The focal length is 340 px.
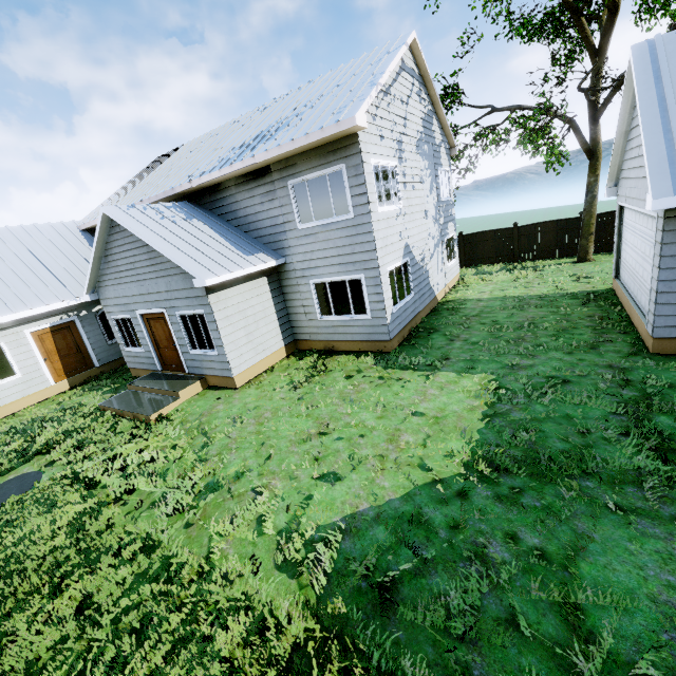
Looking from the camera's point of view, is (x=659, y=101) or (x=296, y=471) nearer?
(x=296, y=471)

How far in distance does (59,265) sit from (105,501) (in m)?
11.8

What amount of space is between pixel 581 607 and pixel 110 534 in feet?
22.2

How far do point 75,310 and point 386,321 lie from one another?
41.0 feet

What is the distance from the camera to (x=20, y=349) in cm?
1219

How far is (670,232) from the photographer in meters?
6.64

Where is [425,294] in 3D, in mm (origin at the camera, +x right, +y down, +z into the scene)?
(3416, -1718, 13250)

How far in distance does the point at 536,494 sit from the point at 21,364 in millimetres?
16096

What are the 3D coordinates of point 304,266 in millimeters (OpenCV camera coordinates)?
(-1078, -2310, 10953)

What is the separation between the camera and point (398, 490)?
5281 mm

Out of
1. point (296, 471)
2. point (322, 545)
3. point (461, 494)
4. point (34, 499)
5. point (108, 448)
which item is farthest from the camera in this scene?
point (108, 448)

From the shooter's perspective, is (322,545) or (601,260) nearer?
(322,545)

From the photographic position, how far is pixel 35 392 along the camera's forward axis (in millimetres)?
12555

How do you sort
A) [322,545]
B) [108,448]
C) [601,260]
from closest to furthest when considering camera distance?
[322,545] < [108,448] < [601,260]

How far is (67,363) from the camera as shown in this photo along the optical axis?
13414 mm

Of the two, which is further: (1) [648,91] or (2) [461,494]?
(1) [648,91]

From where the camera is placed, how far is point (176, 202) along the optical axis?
12.8m

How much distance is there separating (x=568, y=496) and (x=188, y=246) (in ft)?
33.4

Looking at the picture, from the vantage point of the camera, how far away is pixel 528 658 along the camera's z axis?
3.23 metres

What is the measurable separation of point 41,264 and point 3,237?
198 cm

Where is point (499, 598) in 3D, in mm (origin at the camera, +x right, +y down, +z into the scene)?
(1750, 2828, 3672)

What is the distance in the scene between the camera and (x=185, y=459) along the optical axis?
7402mm

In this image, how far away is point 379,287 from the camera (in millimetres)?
9906
